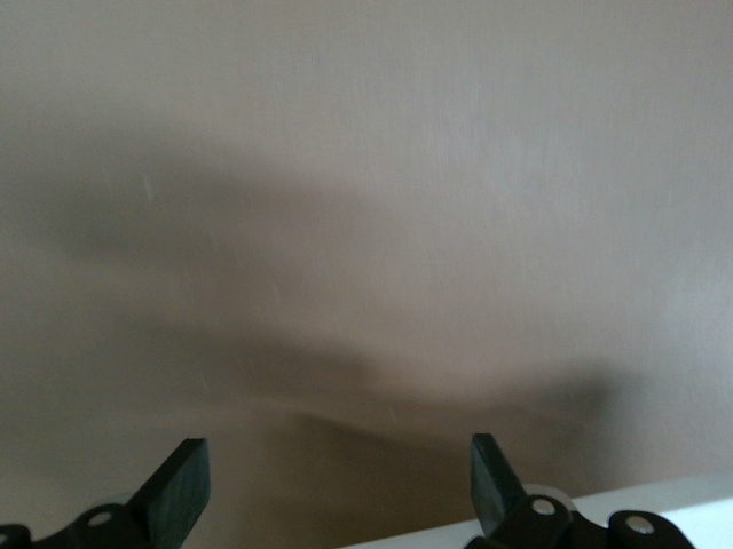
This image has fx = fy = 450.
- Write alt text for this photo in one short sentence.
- A robot gripper's view of a plain, dimly lit surface with blurry dark shadows across it.
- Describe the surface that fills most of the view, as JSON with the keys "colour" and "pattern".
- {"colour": "greyish beige", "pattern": "plain, with faint fine streaks"}
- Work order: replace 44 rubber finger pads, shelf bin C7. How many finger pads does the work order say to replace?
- 44 rubber finger pads
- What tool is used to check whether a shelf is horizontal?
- A spirit level
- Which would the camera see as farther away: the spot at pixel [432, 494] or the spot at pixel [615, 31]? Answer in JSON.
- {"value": "spot at pixel [432, 494]"}
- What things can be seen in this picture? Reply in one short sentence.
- Two black gripper fingers, a plain greyish-beige surface with soft shadows on it, and a white edge at the bottom right.
